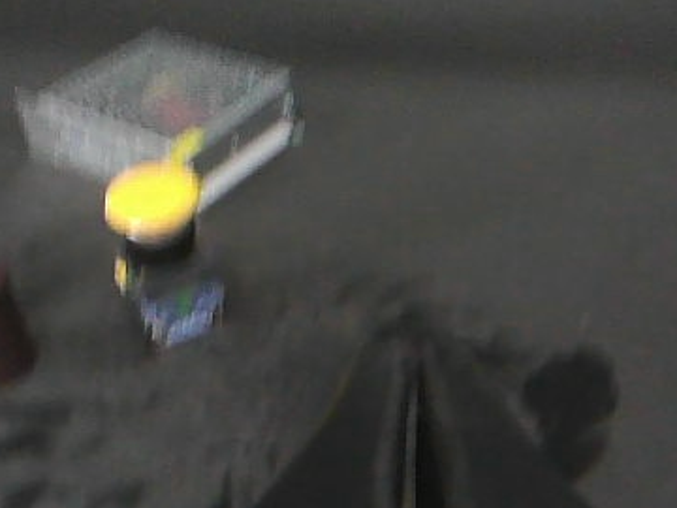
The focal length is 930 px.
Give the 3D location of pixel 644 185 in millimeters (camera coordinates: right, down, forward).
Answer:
(172, -38, 513)

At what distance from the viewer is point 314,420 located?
1.297 ft

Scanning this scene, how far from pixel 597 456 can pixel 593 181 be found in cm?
19.1

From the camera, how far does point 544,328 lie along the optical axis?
1.411ft

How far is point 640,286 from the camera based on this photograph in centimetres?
44.8

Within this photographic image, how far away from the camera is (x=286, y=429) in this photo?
1.289 feet

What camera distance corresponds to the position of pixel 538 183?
1.702 feet

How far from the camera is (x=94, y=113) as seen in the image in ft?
1.714

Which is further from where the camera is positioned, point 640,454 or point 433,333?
point 433,333

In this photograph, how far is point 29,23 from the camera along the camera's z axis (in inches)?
27.61

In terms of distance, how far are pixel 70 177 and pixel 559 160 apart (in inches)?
11.02

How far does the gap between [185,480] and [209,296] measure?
0.287 feet

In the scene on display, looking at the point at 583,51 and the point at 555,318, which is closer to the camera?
the point at 555,318

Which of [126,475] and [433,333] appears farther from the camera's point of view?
[433,333]

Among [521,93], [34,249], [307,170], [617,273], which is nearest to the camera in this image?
[617,273]

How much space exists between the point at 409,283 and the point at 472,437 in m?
0.367

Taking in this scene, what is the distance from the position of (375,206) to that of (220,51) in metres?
0.213

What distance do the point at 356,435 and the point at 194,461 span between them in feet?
0.995

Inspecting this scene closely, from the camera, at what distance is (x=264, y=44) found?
66.3 cm

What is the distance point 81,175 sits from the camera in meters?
0.541

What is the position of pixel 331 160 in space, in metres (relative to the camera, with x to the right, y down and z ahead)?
(-0.004, -0.054, 0.543)

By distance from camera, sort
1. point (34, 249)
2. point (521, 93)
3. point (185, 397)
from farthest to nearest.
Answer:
point (521, 93)
point (34, 249)
point (185, 397)

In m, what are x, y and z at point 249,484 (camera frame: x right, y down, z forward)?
(-0.034, 0.089, 0.374)
